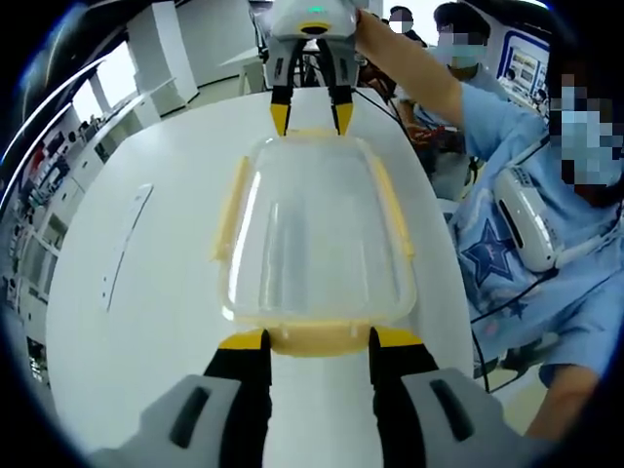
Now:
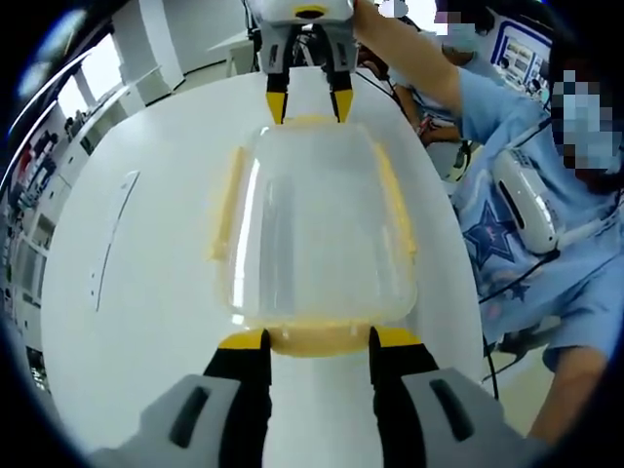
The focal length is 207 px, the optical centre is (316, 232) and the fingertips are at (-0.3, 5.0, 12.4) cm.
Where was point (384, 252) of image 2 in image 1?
[383, 258]
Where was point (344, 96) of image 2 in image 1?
[345, 109]
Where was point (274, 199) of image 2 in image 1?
[277, 207]
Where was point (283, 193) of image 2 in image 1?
[286, 202]
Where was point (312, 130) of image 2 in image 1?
[314, 142]
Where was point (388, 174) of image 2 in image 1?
[387, 187]
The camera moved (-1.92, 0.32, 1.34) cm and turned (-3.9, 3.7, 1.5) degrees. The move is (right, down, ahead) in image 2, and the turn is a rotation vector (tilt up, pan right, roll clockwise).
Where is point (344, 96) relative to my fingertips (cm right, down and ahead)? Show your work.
In image 1: (345, 109)
Lens distortion: too large to triangulate
Depth ≈ 17.6 cm
Right of the camera ≈ 2.8 cm
Down from the camera ≈ -14.0 cm
From the fingertips = (right, down, depth) - fingertips = (2.8, -14.0, 17.6) - (-0.3, 5.0, 12.4) = (3.1, -19.0, 5.2) cm
Would closing now pinch that exact spot? no
